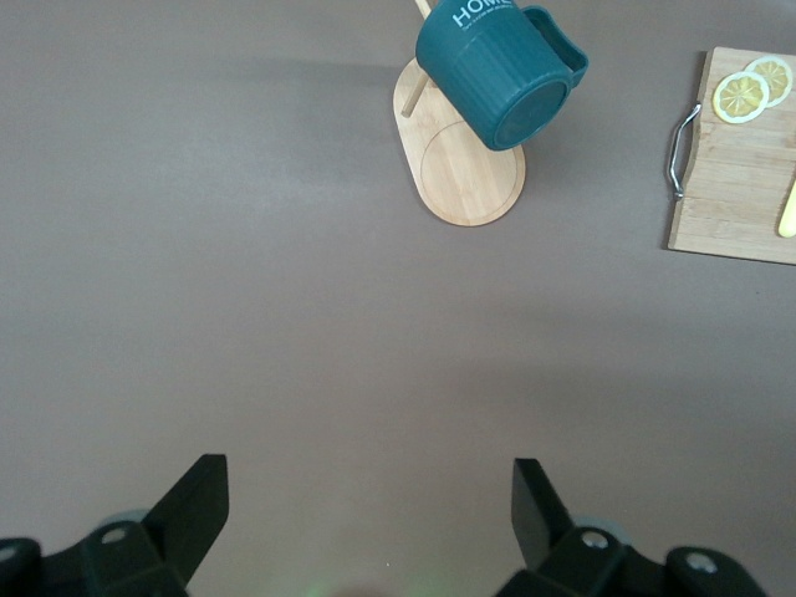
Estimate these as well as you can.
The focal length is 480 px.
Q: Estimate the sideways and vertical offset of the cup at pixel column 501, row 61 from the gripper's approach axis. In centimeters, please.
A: 7.8 centimeters right, then 21.3 centimeters up.
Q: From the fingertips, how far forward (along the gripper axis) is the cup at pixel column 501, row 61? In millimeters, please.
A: About 183 millimeters.
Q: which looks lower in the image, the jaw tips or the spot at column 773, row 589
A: The spot at column 773, row 589.
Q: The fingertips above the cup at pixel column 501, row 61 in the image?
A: No.
